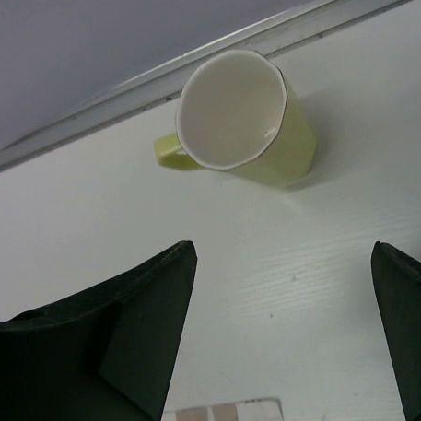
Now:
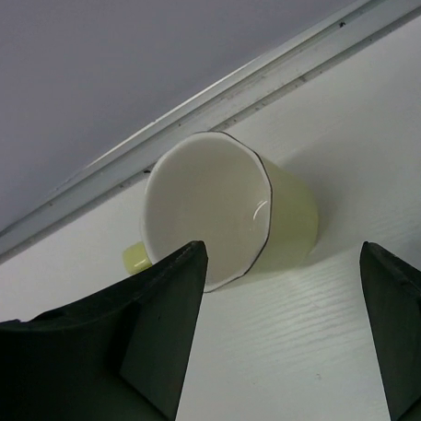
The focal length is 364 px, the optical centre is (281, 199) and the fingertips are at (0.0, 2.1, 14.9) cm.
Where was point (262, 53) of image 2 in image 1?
[291, 7]
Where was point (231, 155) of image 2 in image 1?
[260, 75]
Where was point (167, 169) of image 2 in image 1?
[202, 78]
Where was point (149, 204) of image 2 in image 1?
[185, 105]
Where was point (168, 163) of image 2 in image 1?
[204, 72]
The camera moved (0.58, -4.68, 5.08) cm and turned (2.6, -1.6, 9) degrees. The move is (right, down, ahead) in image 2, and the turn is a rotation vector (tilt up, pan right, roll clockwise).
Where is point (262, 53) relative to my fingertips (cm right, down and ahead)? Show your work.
In image 1: (291, 7)
Lens distortion: small, but the point shifts too little to triangulate reliably
Depth ≈ 32.1 cm
Right of the camera = (x - centre x) * depth / focal length = (262 - 281) * 32.1 / 364 = -1.7 cm
Down from the camera = (y - centre y) * depth / focal length = (53 - 199) * 32.1 / 364 = -12.9 cm
Offset = (right, down, depth) - fingertips = (-1.7, -12.9, 32.1) - (0.0, 2.1, 14.9) = (-1.7, -15.0, 17.2) cm
Is that point where the fingertips would close? no
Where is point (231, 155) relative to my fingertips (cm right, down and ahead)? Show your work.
In image 1: (260, 75)
Lens distortion: small
Without the rotation = (260, 75) rotated by (-2.6, 1.6, -9) degrees = (253, 97)
Parallax in y = 97 - 155 = -58 px
Pixels from centre = 97 - 199 = -102 px
Depth = (focal length * move down - pixels from centre * move ahead) / parallax = (364 * (-4.68) - (-102) * 5.08) / (-58) = (-1703.52 - (-518.16)) / (-58) = -1185.36 / (-58) = 20.4 cm
Right of the camera = (x - centre x) * depth / focal length = (231 - 281) * 20.4 / 364 = -2.8 cm
Down from the camera = (y - centre y) * depth / focal length = (155 - 199) * 20.4 / 364 = -2.5 cm
Offset = (right, down, depth) - fingertips = (-2.8, -2.5, 20.4) - (0.0, 2.1, 14.9) = (-2.8, -4.6, 5.5) cm
Is that point where the fingertips would close? no
